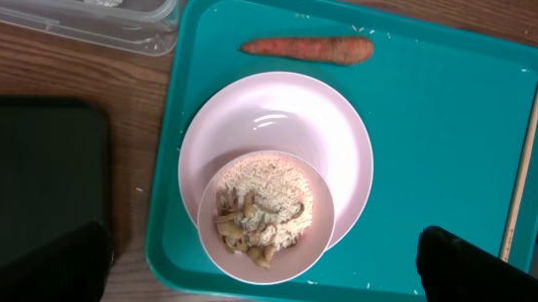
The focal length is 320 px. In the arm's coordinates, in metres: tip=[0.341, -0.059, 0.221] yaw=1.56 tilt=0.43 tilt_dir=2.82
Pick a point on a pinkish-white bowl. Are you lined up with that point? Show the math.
Pinkish-white bowl: at (294, 260)
Going straight down, the gripper lands at: (232, 148)
Offset right in the image: about 0.058 m
Offset up in the image: about -0.103 m
Image right, in the arm's axes = (cos(yaw), sin(yaw)) = (cos(1.56), sin(1.56)) = (0.011, 1.000)
Image up, in the arm's axes = (-sin(yaw), cos(yaw)) = (-1.000, 0.011)
Move = offset right * image right + offset up * image up = 0.058 * (0.011, 1.000) + (-0.103) * (-1.000, 0.011) = (0.104, 0.057) m
Target = tip + move = (0.341, -0.059) + (0.104, 0.057) = (0.445, -0.002) m
Distance to move = sqrt(0.104^2 + 0.057^2) = 0.119 m
Lined up (within 0.02 m)? 0.119 >= 0.02, so no
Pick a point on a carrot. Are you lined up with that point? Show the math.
Carrot: at (349, 50)
Going straight down, the gripper lands at: (232, 148)
Offset right in the image: about 0.106 m
Offset up in the image: about 0.094 m
Image right, in the arm's axes = (cos(yaw), sin(yaw)) = (cos(1.56), sin(1.56)) = (0.011, 1.000)
Image up, in the arm's axes = (-sin(yaw), cos(yaw)) = (-1.000, 0.011)
Move = offset right * image right + offset up * image up = 0.106 * (0.011, 1.000) + 0.094 * (-1.000, 0.011) = (-0.093, 0.107) m
Target = tip + move = (0.341, -0.059) + (-0.093, 0.107) = (0.248, 0.048) m
Distance to move = sqrt((-0.093)^2 + 0.107^2) = 0.142 m
Lined up (within 0.02 m)? 0.142 >= 0.02, so no
